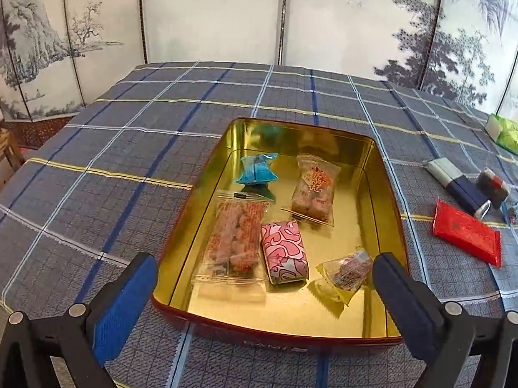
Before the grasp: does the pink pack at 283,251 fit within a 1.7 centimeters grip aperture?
no
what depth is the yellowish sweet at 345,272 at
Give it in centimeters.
19.1 centimeters
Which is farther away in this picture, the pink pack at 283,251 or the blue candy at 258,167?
the blue candy
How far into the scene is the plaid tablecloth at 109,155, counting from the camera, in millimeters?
318 millimeters
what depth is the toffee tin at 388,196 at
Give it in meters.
0.226 meters
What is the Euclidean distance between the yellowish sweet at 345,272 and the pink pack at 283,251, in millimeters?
54 millimeters
